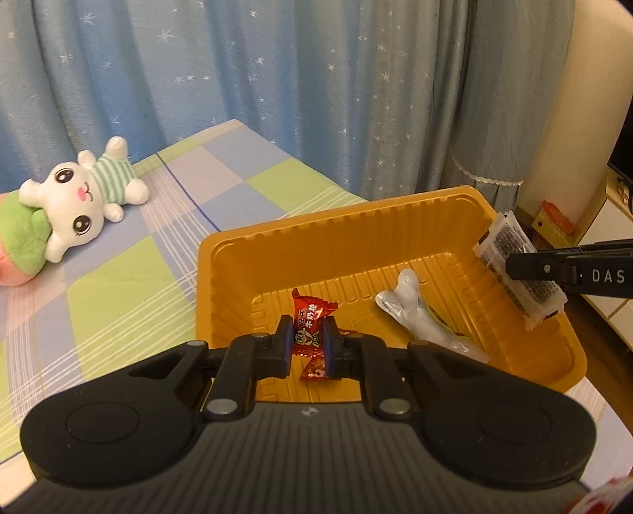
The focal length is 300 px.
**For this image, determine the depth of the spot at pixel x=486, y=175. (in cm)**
That's 100.5 centimetres.

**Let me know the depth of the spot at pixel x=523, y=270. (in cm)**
16.9 centimetres.

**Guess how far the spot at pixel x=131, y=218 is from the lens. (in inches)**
It's about 14.7 inches away.

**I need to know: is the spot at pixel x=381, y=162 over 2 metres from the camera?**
no

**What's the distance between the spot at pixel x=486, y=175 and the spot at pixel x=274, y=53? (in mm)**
Close to 905 millimetres.

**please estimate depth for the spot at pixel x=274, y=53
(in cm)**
I'd estimate 61.8 centimetres.

